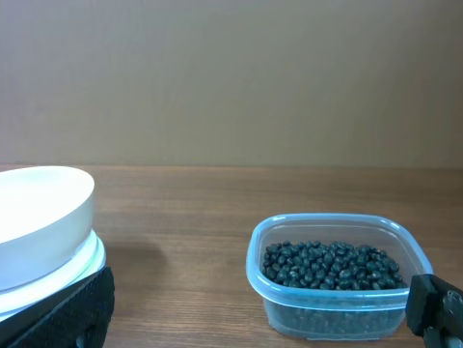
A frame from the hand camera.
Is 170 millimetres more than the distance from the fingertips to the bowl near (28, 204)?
No.
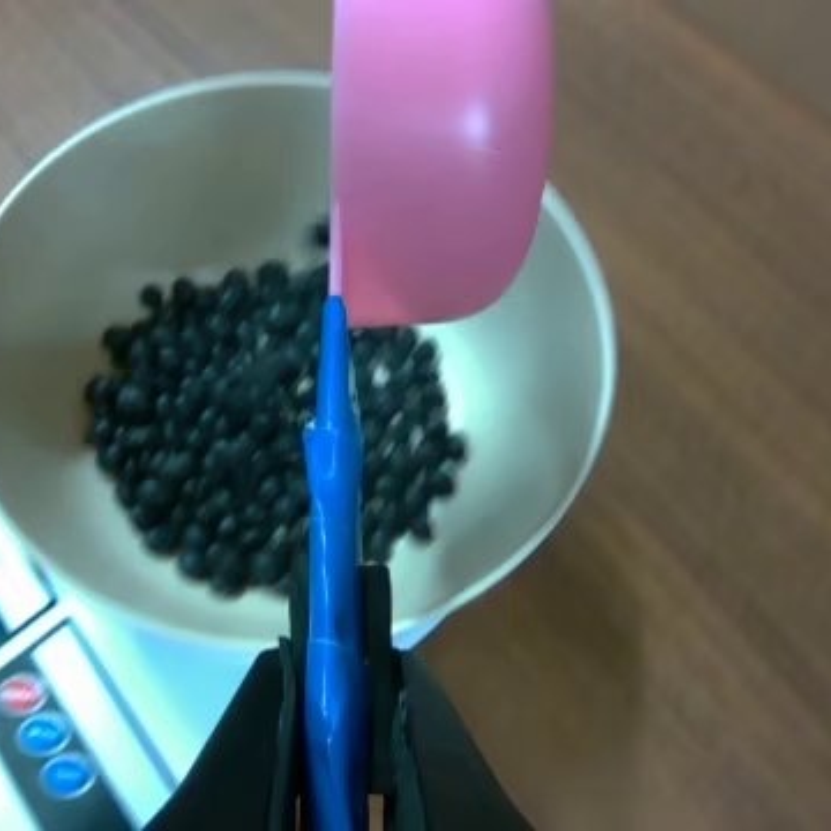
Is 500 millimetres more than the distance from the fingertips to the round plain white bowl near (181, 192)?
Yes.
